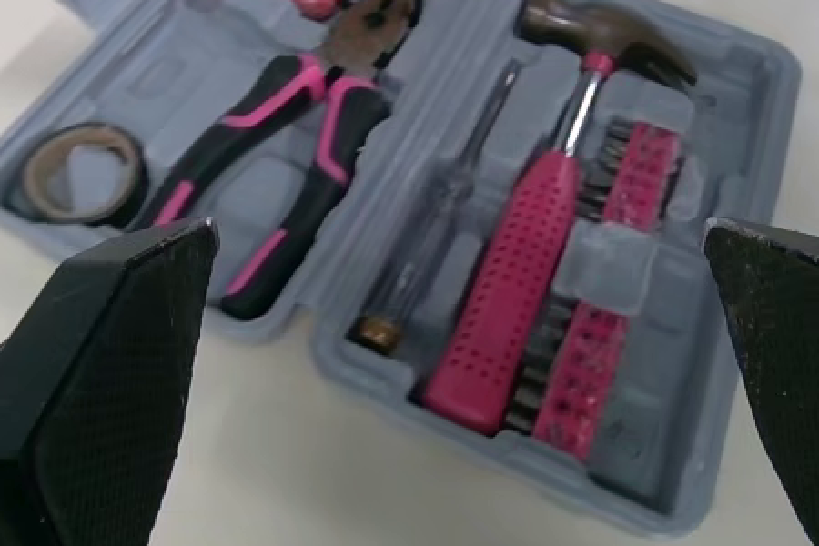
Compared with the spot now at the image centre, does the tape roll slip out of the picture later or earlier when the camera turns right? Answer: earlier
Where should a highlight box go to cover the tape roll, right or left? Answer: left
